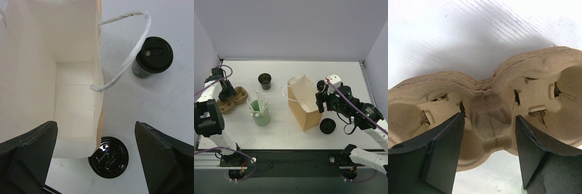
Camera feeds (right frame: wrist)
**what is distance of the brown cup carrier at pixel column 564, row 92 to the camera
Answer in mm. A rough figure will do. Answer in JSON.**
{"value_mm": 168}

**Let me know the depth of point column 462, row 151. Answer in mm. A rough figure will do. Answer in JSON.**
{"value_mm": 176}

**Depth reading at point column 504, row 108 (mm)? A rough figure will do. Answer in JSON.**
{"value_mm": 142}

